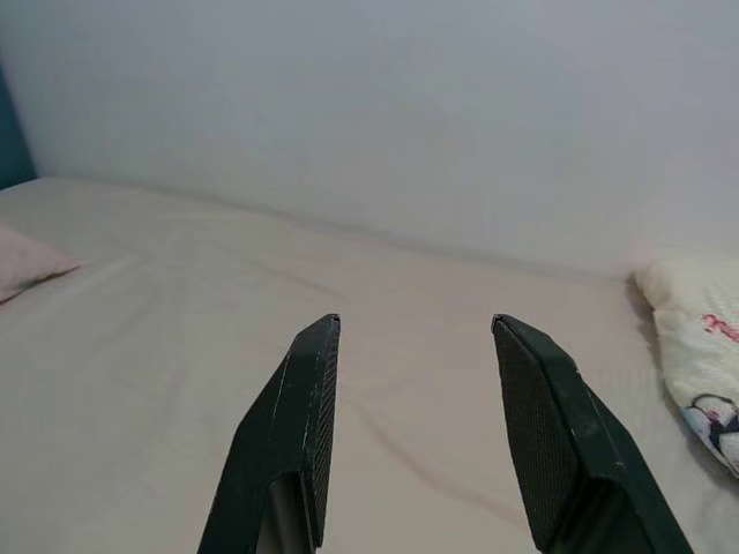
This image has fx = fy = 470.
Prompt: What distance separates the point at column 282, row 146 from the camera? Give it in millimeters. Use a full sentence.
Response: The camera is separated from the point at column 282, row 146 by 859 millimeters.

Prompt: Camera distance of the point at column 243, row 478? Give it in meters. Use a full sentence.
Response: Measured from the camera, the point at column 243, row 478 is 0.066 meters away.

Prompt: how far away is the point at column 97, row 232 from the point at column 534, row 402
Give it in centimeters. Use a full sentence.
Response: The distance separating the point at column 534, row 402 and the point at column 97, row 232 is roughly 91.2 centimeters.

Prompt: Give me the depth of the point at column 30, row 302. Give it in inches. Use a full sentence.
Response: Seen from the camera, the point at column 30, row 302 lies at a depth of 26.4 inches.

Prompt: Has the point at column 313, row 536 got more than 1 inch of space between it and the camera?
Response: yes

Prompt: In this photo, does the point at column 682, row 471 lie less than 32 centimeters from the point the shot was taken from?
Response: no

